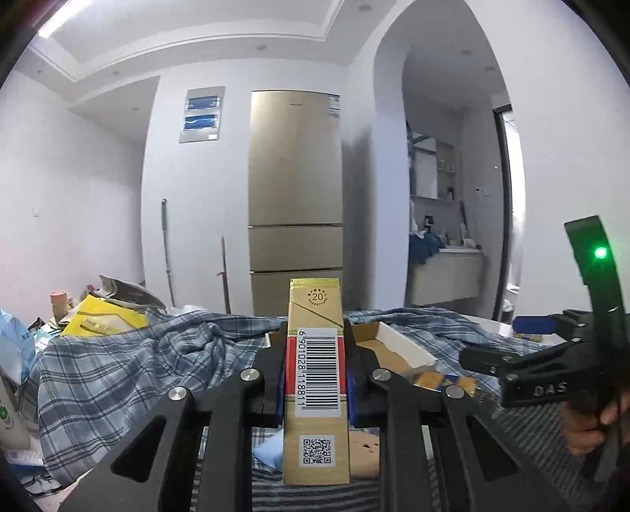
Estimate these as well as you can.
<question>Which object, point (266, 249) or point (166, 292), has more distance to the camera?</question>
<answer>point (166, 292)</answer>
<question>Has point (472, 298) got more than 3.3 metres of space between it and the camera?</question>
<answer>no</answer>
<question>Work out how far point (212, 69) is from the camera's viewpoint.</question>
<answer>1.4 metres</answer>
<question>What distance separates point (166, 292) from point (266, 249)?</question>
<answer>1.0 metres</answer>
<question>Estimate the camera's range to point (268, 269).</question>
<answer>1.3 metres</answer>
